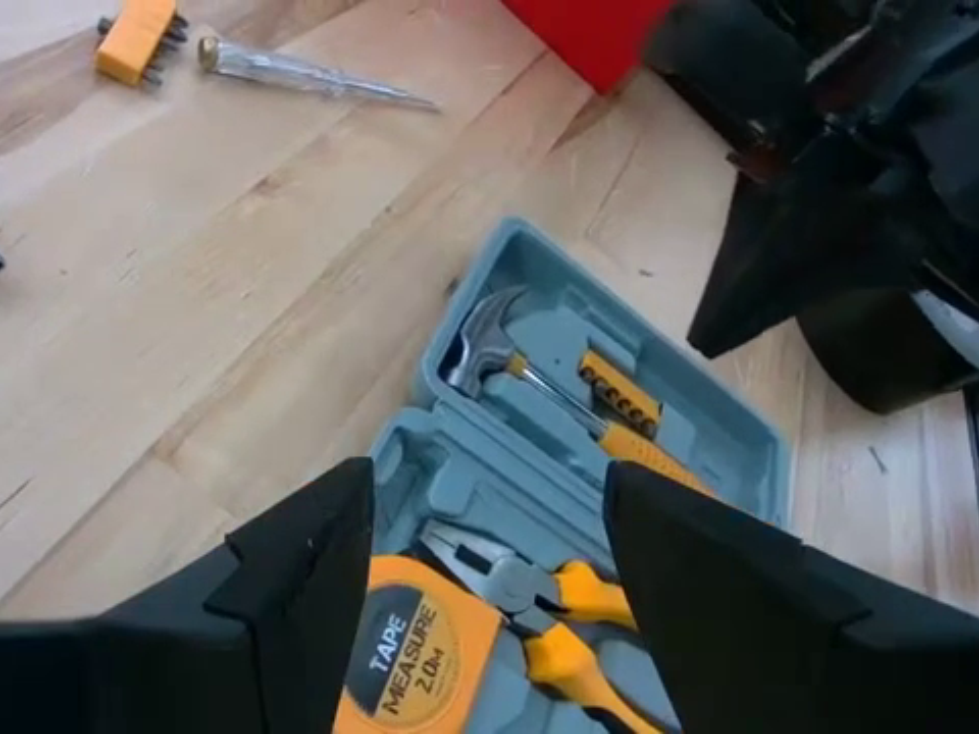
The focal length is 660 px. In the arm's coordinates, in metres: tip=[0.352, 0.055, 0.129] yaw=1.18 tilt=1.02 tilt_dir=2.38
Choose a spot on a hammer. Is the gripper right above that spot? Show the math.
Hammer: at (488, 353)
Where the gripper would land: (257, 630)
Gap right in the image ≈ 0.072 m
Gap up in the image ≈ 0.113 m
Image right, in the arm's axes = (cos(yaw), sin(yaw)) = (cos(1.18), sin(1.18)) = (0.381, 0.925)
Image up, in the arm's axes = (-sin(yaw), cos(yaw)) = (-0.925, 0.381)
Move = gap right × image right + gap up × image up = 0.072 × (0.381, 0.925) + 0.113 × (-0.925, 0.381) = (-0.077, 0.110) m
Target = tip + move = (0.352, 0.055) + (-0.077, 0.110) = (0.275, 0.165) m
Distance to move = √((-0.077)² + 0.110²) = 0.134 m
Lined up (within 0.02 m)? 0.134 ≥ 0.02, so no
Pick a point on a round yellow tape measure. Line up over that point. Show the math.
Round yellow tape measure: at (425, 635)
Where the gripper would land: (257, 630)
Gap right in the image ≈ 0.043 m
Gap up in the image ≈ -0.002 m
Image right, in the arm's axes = (cos(yaw), sin(yaw)) = (cos(1.18), sin(1.18)) = (0.381, 0.925)
Image up, in the arm's axes = (-sin(yaw), cos(yaw)) = (-0.925, 0.381)
Move = gap right × image right + gap up × image up = 0.043 × (0.381, 0.925) + (-0.002) × (-0.925, 0.381) = (0.018, 0.039) m
Target = tip + move = (0.352, 0.055) + (0.018, 0.039) = (0.370, 0.094) m
Distance to move = √(0.018² + 0.039²) = 0.043 m
Lined up before moving (within 0.02 m)? 0.043 ≥ 0.02, so no
